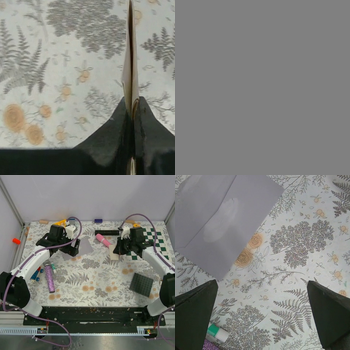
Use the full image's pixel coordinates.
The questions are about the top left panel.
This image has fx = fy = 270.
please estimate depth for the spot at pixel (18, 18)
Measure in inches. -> 15.1 in
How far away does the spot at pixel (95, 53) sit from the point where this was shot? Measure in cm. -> 32.7 cm
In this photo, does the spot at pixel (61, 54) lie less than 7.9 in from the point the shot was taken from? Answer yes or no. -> no
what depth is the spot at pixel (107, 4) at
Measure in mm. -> 311 mm
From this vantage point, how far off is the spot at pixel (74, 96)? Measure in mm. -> 349 mm
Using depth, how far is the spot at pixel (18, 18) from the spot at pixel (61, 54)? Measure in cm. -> 8.6 cm
